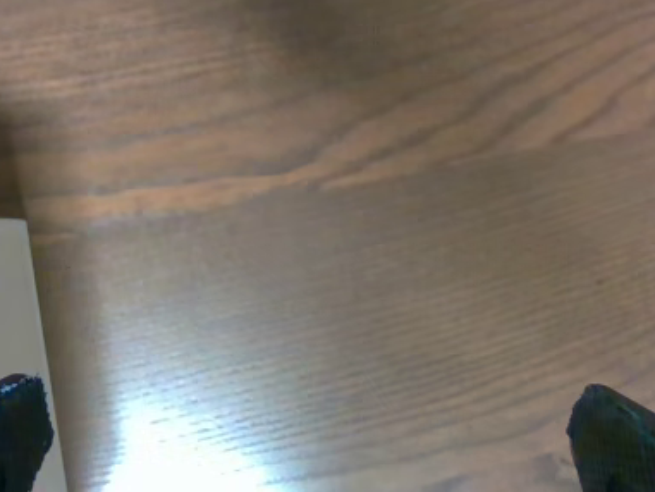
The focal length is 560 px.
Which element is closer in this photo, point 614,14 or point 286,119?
point 286,119

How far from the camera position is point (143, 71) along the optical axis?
304 mm

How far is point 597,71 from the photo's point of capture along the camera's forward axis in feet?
1.126

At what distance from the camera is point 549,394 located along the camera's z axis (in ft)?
1.126

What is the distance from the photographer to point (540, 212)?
0.340 metres

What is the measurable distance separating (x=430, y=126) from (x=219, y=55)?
129 millimetres

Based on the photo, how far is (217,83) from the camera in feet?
1.017

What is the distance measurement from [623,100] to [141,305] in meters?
0.313

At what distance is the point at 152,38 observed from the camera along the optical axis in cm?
30.4

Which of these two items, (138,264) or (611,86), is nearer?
(138,264)

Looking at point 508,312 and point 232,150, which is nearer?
point 232,150

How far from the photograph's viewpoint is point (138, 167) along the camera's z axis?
1.000 ft

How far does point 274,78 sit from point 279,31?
0.027 metres

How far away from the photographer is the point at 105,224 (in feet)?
0.994

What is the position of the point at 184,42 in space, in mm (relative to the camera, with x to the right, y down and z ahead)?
(-81, -115, 307)

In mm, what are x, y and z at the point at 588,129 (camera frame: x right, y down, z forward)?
(159, -71, 343)

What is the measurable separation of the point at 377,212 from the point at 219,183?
0.092m

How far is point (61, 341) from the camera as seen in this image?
301 mm

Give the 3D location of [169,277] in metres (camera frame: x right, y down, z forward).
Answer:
(-0.089, 0.018, 0.309)

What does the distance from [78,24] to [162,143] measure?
8.1 cm

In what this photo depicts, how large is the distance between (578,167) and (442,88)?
3.80 inches
